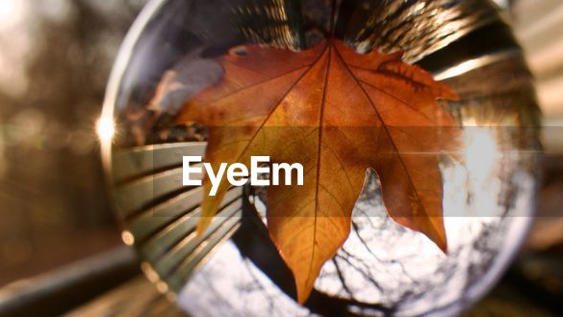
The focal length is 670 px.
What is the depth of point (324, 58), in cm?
11.6
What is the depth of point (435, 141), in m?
0.118
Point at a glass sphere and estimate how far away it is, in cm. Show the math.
Position in the image: (351, 132)
Edge pixels: (126, 42), (518, 243)
Apparent span = √((518 - 126)² + (243 - 42)²) = 441 px
Actual span ≈ 8.0 cm
Distance from the camera = focal length · actual span / apparent span = 670 · 8.0 / 441 = 12.2 cm
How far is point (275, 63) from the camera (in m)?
0.116
